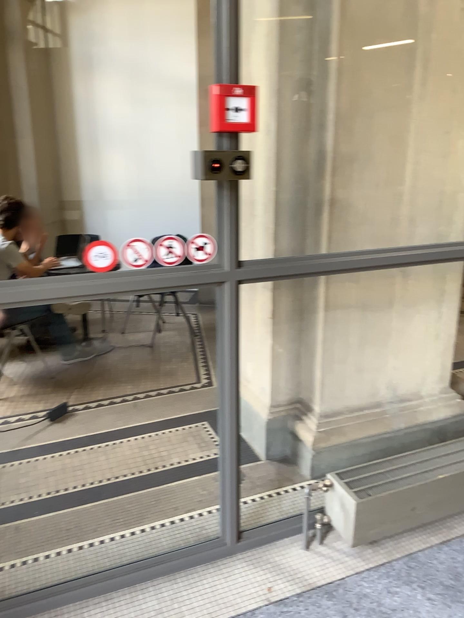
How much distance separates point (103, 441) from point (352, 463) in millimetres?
1362

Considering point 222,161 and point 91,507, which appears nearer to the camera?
point 222,161

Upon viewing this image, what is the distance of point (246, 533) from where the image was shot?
2141mm

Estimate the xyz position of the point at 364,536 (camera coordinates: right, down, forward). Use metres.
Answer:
(0.52, 0.90, 2.03)

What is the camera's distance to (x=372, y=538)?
2.08 meters

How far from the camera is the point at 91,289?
160 cm

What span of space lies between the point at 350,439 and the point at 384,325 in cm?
61

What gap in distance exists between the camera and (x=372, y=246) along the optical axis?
2.45 m

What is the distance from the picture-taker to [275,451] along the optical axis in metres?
2.75

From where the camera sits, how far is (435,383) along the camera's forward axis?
2855mm

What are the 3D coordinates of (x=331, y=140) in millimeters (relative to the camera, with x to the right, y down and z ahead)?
(428, -729, 2248)

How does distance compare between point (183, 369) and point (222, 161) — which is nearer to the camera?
point (222, 161)

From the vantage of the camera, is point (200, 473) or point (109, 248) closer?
point (109, 248)

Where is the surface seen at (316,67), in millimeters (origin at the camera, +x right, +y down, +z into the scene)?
(361, -1035, 2227)

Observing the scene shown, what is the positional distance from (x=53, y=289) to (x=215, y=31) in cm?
93

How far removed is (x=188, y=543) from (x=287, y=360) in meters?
0.99

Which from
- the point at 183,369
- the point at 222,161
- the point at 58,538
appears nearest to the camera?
the point at 222,161

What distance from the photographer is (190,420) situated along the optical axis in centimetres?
312

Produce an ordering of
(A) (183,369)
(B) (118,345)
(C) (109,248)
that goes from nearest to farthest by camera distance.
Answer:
1. (C) (109,248)
2. (A) (183,369)
3. (B) (118,345)

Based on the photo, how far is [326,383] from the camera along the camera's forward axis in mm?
2576

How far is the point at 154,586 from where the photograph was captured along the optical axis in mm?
1899

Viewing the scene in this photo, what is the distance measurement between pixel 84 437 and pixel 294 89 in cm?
215

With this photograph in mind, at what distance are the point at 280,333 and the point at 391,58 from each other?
135 centimetres
